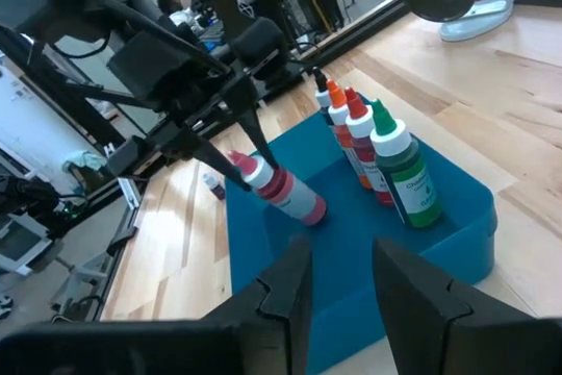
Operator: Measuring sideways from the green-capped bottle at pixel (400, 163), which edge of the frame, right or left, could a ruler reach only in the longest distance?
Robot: left
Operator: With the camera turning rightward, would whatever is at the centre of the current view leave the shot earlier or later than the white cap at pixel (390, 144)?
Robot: earlier
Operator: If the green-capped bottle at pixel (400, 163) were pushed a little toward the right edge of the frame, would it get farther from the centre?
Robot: yes
